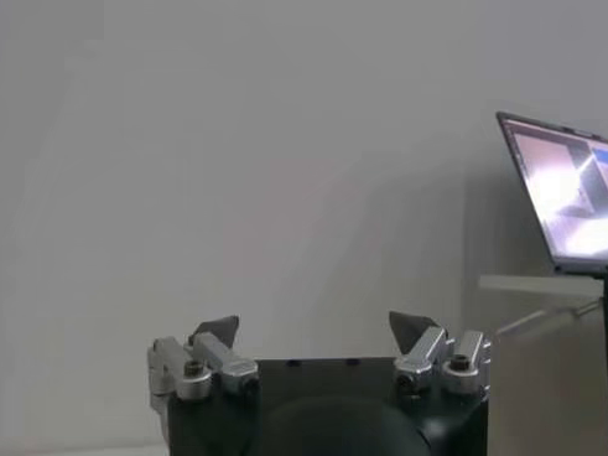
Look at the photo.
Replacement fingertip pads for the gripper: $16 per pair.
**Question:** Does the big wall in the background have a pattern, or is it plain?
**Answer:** Plain, with no pattern

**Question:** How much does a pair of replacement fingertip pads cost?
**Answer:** $16 per pair

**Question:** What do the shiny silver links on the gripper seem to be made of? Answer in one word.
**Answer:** Metal

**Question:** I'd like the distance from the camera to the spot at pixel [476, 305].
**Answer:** Approx. 69.5 centimeters

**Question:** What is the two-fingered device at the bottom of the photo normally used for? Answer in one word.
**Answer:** Gripping

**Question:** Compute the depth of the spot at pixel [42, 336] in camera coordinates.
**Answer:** Approx. 46.0 centimeters

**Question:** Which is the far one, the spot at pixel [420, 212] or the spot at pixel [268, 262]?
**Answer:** The spot at pixel [420, 212]

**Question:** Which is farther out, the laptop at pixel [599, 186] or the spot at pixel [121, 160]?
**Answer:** The laptop at pixel [599, 186]

